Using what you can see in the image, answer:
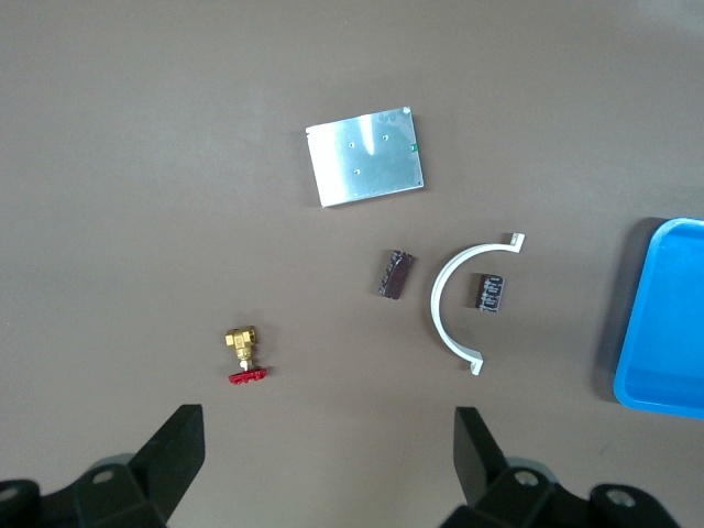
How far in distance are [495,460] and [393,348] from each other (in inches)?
19.34

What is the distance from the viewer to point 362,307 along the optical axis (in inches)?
23.43

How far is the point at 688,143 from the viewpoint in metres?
0.550

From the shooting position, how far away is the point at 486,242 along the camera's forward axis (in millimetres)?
577

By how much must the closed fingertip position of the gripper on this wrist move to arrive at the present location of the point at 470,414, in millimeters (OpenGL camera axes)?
(49, 13, 22)

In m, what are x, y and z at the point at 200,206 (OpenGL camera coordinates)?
(-0.210, 0.085, -0.576)

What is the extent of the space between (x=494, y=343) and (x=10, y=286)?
2.260 feet

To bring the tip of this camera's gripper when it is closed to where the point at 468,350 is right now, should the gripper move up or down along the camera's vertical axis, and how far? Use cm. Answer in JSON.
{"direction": "down", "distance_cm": 5.1}

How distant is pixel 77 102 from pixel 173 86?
13.1 cm

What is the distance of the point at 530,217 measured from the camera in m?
0.570

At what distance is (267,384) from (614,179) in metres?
0.551

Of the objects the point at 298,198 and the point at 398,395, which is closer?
the point at 298,198

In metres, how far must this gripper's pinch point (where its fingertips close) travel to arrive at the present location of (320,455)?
0.515

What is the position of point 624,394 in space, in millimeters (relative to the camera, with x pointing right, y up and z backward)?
(364, -170, -573)

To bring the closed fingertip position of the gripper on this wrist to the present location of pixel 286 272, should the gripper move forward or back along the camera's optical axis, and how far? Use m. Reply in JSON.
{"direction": "forward", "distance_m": 0.425}

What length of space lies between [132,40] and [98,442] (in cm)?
57.1

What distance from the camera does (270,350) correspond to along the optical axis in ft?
1.991

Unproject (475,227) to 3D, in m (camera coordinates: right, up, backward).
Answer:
(0.162, 0.056, -0.574)

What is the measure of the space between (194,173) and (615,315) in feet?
1.999

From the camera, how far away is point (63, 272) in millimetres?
594

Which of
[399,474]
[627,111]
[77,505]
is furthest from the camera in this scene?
[399,474]

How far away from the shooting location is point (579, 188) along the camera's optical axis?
1.845 ft

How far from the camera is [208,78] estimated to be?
1.804ft

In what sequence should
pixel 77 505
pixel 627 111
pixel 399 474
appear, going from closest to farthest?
1. pixel 77 505
2. pixel 627 111
3. pixel 399 474

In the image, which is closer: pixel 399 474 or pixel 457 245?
pixel 457 245

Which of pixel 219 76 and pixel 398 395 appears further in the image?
pixel 398 395

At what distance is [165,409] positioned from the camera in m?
0.623
